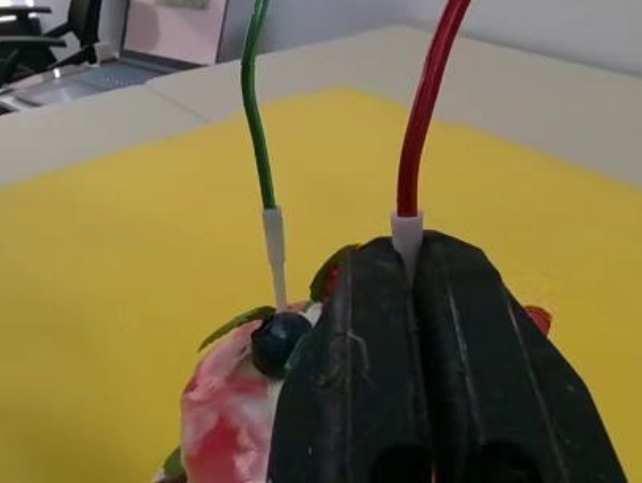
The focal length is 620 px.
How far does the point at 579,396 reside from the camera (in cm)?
6.5

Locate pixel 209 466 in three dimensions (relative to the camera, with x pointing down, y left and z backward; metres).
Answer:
(0.047, 0.023, -0.136)

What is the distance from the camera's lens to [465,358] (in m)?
0.067

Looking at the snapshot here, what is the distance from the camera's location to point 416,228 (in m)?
0.092

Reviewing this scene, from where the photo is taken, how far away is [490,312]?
0.073m

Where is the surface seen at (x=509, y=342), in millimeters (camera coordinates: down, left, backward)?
(11, -21, -70)

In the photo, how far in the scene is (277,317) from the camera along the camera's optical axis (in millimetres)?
143

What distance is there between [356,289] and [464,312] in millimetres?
13

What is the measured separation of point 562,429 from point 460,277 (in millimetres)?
24

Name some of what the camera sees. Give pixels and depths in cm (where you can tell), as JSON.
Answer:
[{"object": "red candle", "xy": [460, 16]}, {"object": "cake", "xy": [231, 422], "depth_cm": 13.8}]

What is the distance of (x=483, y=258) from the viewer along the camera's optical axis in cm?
8.4

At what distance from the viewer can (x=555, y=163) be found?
39.9 centimetres

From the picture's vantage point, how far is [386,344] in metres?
0.069
